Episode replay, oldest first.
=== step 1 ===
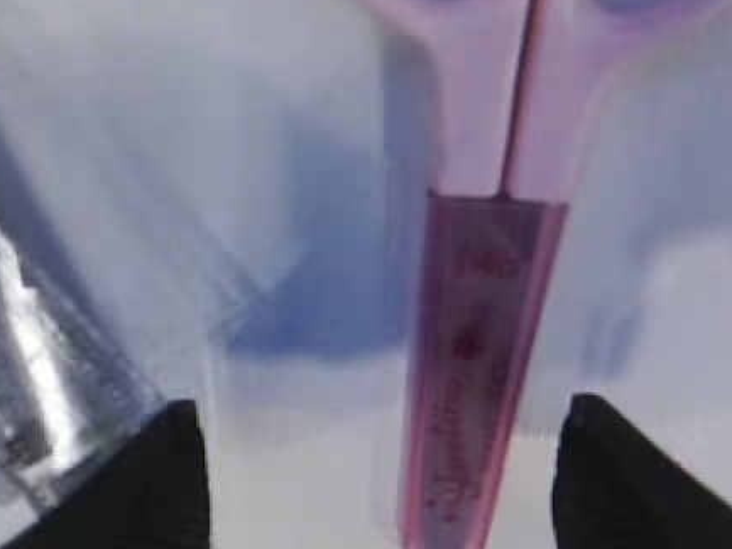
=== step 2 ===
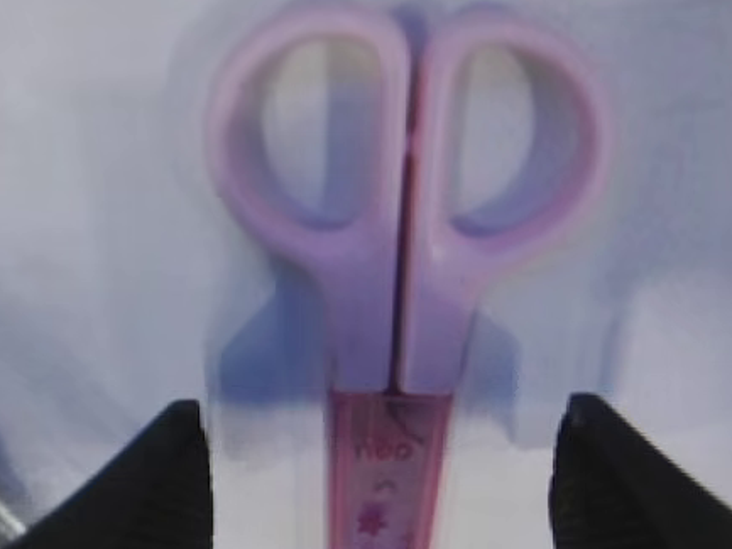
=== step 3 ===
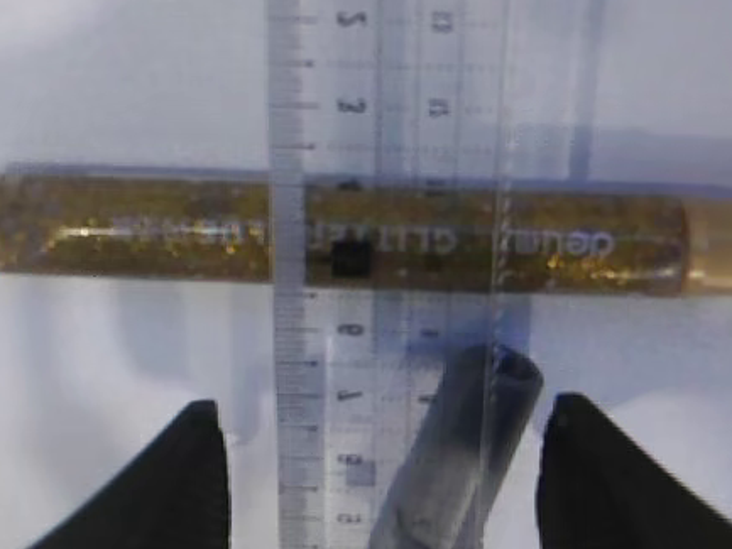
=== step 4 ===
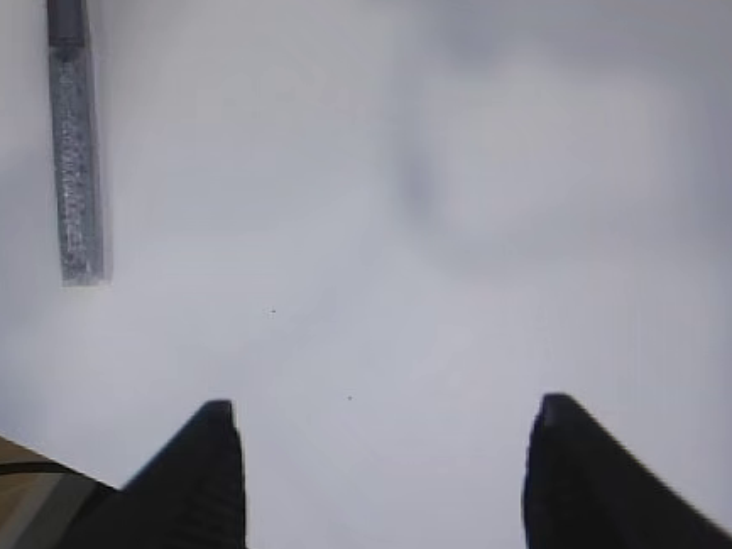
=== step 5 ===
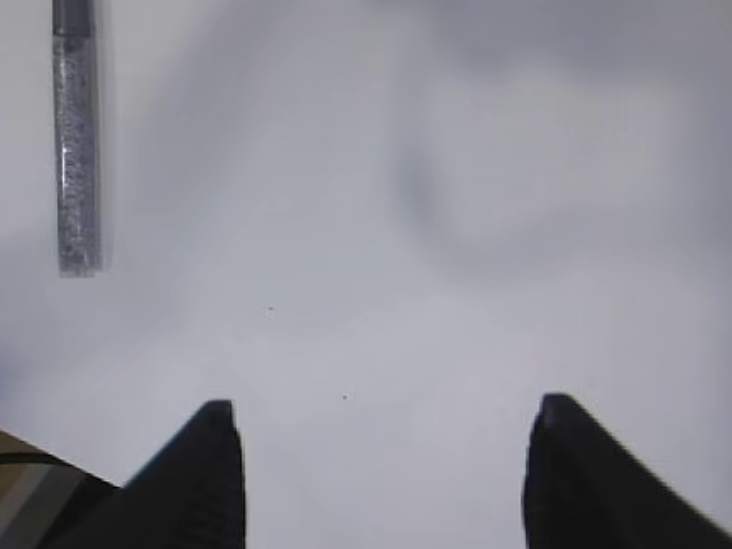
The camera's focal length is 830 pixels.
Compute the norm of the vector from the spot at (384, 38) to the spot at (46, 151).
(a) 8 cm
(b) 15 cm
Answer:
(b)
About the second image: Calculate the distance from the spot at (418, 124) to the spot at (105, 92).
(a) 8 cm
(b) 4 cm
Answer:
(b)
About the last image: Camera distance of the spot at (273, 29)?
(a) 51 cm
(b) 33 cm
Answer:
(b)
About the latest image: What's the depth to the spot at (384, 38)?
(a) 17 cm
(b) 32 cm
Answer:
(b)
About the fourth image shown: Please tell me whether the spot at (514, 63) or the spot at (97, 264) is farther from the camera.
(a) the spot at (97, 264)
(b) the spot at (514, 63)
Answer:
(a)
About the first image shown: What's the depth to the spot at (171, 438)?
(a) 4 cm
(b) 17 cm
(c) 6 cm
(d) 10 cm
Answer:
(d)
